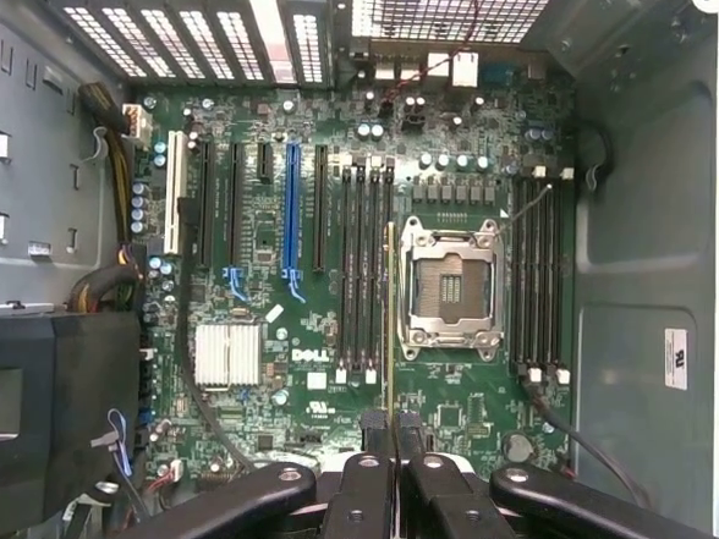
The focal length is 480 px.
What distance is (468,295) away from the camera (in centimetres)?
34.8

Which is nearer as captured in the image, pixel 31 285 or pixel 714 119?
pixel 714 119

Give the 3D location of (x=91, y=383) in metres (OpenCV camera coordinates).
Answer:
(-0.146, 0.062, 0.258)

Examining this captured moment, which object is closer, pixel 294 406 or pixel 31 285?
pixel 31 285

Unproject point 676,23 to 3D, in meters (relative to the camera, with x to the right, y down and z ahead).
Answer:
(0.157, -0.121, 0.237)

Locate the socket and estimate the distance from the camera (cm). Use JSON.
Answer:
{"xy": [451, 286], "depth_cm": 34.8}

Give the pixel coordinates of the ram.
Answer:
[393, 323]

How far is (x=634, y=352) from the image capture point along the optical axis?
0.281m

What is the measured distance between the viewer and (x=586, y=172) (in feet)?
1.127

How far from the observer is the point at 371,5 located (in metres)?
0.282

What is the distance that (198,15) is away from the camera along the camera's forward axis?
261 mm

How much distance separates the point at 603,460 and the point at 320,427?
0.183 meters

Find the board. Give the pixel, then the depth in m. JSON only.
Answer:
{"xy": [276, 335], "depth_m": 0.346}

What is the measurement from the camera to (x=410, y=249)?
0.348 metres

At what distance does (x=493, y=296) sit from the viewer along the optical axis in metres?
0.349

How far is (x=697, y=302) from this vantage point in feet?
0.751

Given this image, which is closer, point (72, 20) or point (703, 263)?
point (703, 263)

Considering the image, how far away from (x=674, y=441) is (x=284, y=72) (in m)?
0.319

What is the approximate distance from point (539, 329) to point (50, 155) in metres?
0.329

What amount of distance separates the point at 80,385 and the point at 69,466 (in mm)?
40
